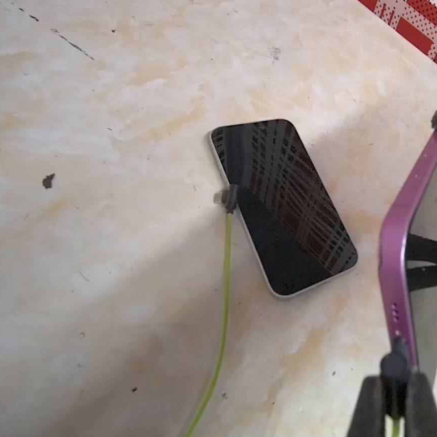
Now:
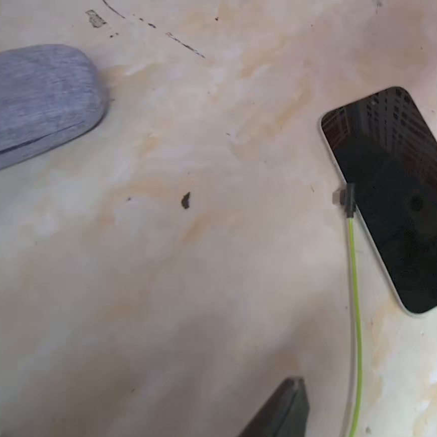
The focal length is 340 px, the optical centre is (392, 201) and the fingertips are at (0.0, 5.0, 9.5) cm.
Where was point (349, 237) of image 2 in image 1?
[226, 232]
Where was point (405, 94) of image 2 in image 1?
[291, 127]
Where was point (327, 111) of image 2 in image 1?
[217, 127]
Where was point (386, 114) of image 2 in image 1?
[271, 139]
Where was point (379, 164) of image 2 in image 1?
[258, 176]
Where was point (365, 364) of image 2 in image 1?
[229, 339]
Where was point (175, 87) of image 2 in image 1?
[53, 77]
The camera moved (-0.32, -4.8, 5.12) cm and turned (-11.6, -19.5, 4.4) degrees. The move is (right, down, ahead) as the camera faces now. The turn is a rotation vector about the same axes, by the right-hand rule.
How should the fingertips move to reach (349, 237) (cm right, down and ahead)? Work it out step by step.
Match in image 1: (226, 232)
Lens distortion: small
With the camera's turn undone = (226, 232) rotated by (11.6, 19.5, -4.4) degrees = (353, 170)
Disparity in y = 170 - 237 = -67 px
Pixels from centre = 170 - 201 = -31 px
Depth = (focal length · move down - pixels from centre · move ahead) / disparity = (340 · (-4.8) - (-31) · 5.12) / (-67) = (-1632 - (-158.72)) / (-67) = -1473.28 / (-67) = 22.0 cm
Right of the camera = (x - centre x) · depth / focal length = (349 - 392) · 22.0 / 340 = -2.8 cm
Down from the camera = (y - centre y) · depth / focal length = (237 - 201) · 22.0 / 340 = 2.3 cm
From the fingertips = (right, down, depth) - fingertips = (-2.8, 2.3, 22.0) - (0.0, 5.0, 9.5) = (-2.8, -2.7, 12.5) cm
Between the fingers? no
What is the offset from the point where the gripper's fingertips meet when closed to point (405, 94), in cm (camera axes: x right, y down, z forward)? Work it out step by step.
Match in image 1: (291, 127)
Lens distortion: small
With the camera's turn undone = (291, 127) rotated by (11.6, 19.5, -4.4) degrees = (399, 59)
Disparity in y = 59 - 94 = -35 px
Pixels from centre = 59 - 201 = -142 px
Depth = (focal length · move down - pixels from centre · move ahead) / disparity = (340 · (-4.8) - (-142) · 5.12) / (-35) = (-1632 - (-727.04)) / (-35) = -904.96 / (-35) = 25.9 cm
Right of the camera ≈ 1.0 cm
Down from the camera ≈ -7.6 cm
From the fingertips = (right, down, depth) - fingertips = (1.0, -7.6, 25.9) - (0.0, 5.0, 9.5) = (1.0, -12.6, 16.4) cm
Between the fingers? no
